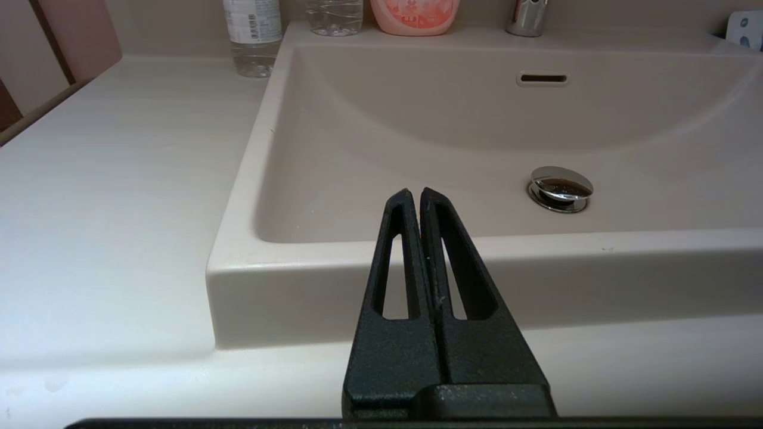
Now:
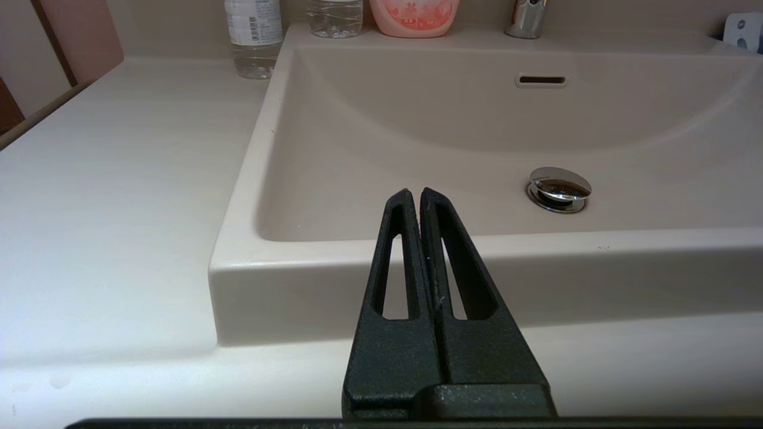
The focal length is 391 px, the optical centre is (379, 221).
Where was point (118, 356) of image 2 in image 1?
[115, 359]
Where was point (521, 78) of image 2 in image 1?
[522, 77]
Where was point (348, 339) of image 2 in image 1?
[347, 341]
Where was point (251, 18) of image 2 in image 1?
[251, 15]
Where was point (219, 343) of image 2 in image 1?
[217, 346]
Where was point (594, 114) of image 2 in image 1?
[595, 113]
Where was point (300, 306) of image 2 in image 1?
[299, 308]
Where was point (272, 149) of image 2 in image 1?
[270, 149]
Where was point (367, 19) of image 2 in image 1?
[367, 17]
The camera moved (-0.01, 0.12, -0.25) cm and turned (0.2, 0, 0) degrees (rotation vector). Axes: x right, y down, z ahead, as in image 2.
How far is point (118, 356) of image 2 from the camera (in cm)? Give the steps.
Same point in image 1: (115, 359)
Lens distortion: small
Corrected for the turn = (115, 359) rotated by (-0.2, 0, 0) degrees = (115, 361)
Disparity in y = 361 - 356 = 5 px, too small to triangulate
Depth ≈ 19.1 cm
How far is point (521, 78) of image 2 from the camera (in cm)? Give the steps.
Same point in image 1: (522, 77)
Lens distortion: small
Corrected for the turn = (522, 77) rotated by (-0.2, 0, 0) degrees = (522, 79)
Disparity in x = 522 - 521 = 1 px, too small to triangulate
Depth ≈ 45.5 cm
